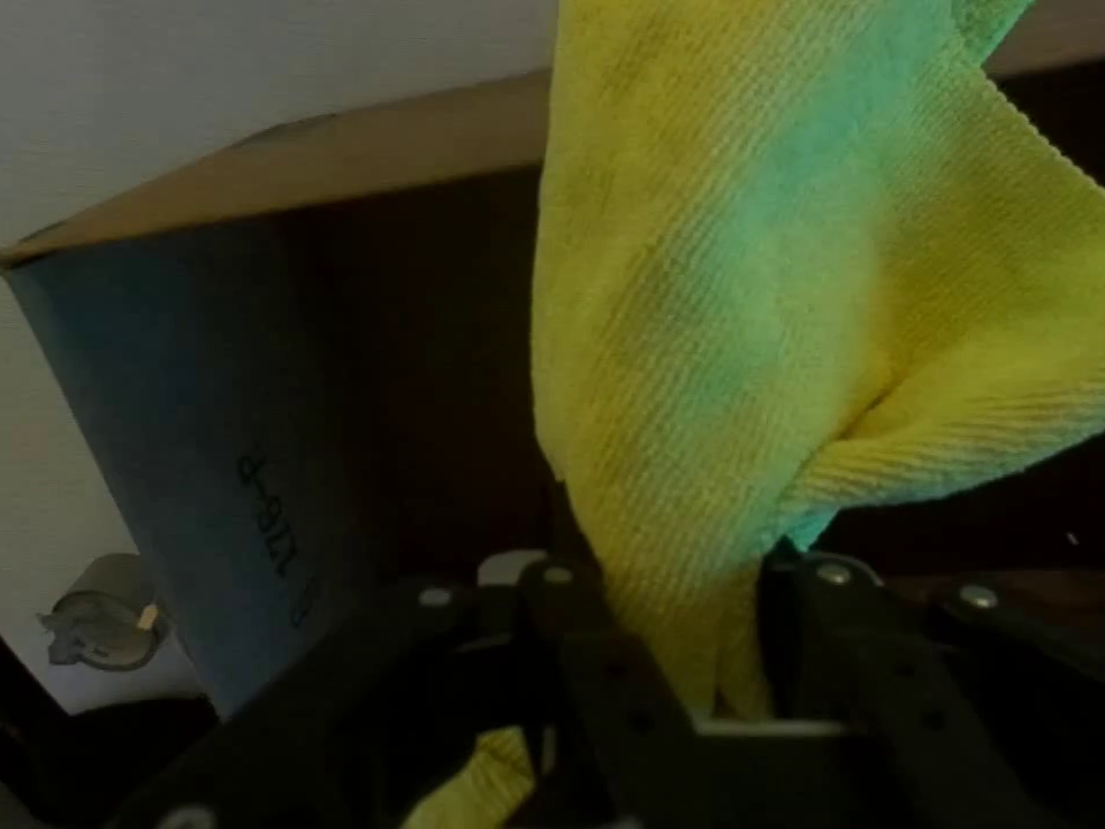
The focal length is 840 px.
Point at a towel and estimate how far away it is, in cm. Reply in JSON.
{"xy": [732, 289], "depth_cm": 13.6}
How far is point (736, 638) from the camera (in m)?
0.138
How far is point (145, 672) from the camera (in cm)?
75.7
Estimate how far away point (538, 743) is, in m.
0.114
